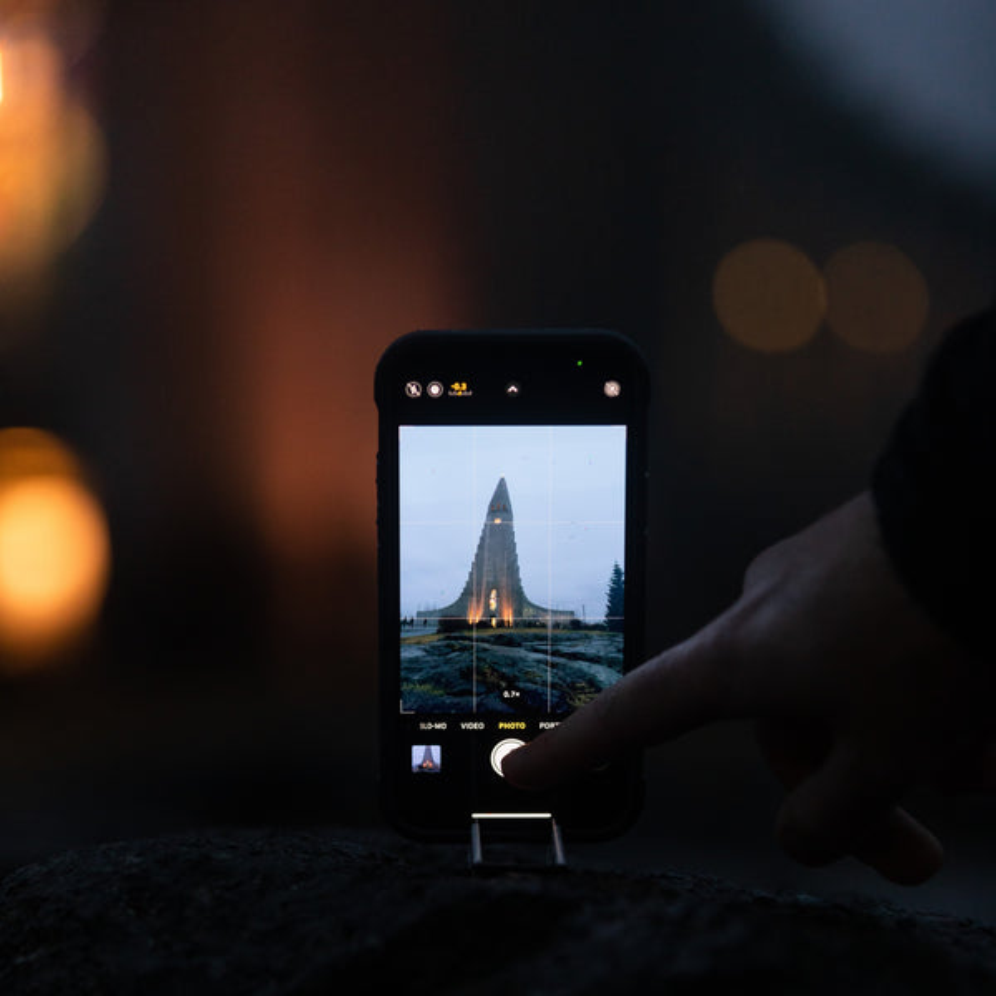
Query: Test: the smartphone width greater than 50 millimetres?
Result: yes
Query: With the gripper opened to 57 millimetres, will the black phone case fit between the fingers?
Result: no
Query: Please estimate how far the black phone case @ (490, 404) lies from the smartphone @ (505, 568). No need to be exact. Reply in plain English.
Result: Just about 49 millimetres.
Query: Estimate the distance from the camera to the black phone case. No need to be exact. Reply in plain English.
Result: Somewhere near 323 millimetres.
